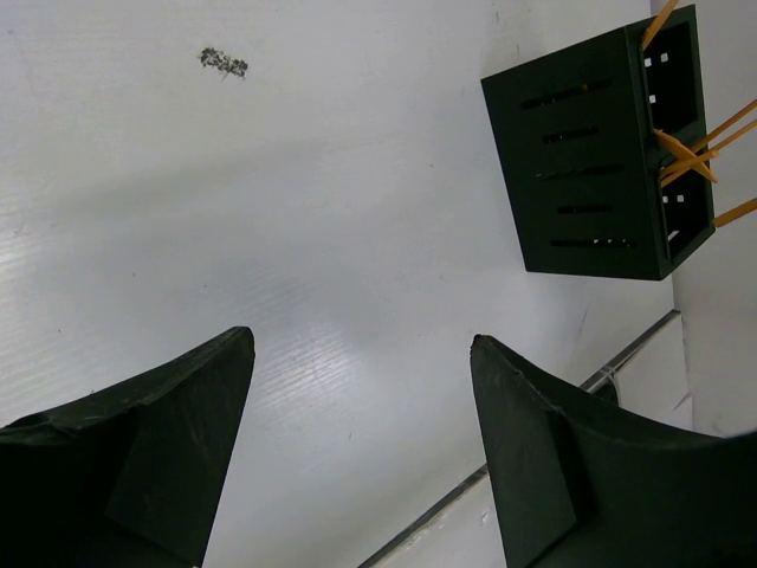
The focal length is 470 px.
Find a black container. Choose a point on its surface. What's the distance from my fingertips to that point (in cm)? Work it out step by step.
Where the fingertips would meet: at (359, 340), depth ≈ 14.9 cm
Black container: at (574, 113), depth ≈ 35.4 cm
Ahead = object depth - fingertip depth = 35.4 - 14.9 = 20.5 cm
Right of the fingertips ≈ 15.6 cm
Down from the fingertips ≈ -15.1 cm
Straight-line distance = sqrt(ahead^2 + right^2 + down^2) = sqrt(20.5^2 + 15.6^2 + (-15.1)^2) = 29.9 cm
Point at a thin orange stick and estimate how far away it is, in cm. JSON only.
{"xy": [658, 23], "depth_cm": 30.2}
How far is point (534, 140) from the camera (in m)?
0.39
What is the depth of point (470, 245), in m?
0.42
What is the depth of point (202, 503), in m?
0.11
